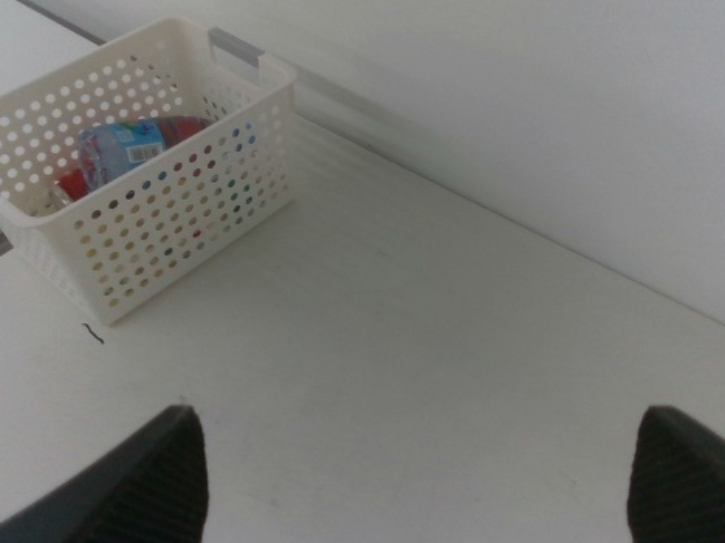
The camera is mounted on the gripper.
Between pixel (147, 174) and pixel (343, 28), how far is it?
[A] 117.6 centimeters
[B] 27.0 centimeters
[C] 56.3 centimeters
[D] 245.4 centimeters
[B] 27.0 centimeters
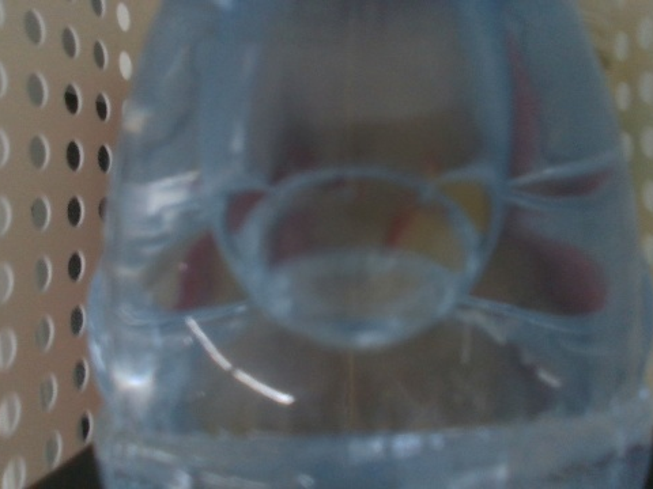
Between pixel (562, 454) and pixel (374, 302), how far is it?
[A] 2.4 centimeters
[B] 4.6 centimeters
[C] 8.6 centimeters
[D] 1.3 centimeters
[C] 8.6 centimeters
